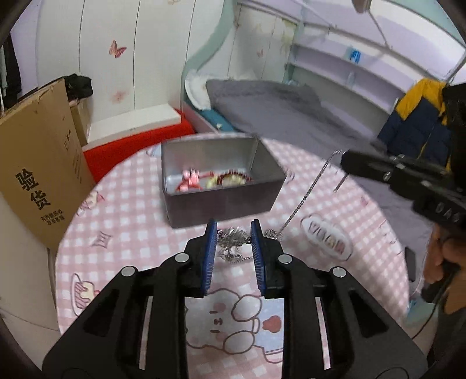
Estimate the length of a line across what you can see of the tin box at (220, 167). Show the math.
True size ≈ 11.7 cm
Edges: (216, 135), (229, 220)
Apparent size = sqrt((229 - 216)^2 + (220 - 135)^2) = 86 px
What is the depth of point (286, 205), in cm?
26.6
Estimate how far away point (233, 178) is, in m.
0.276
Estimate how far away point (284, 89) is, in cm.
132.1
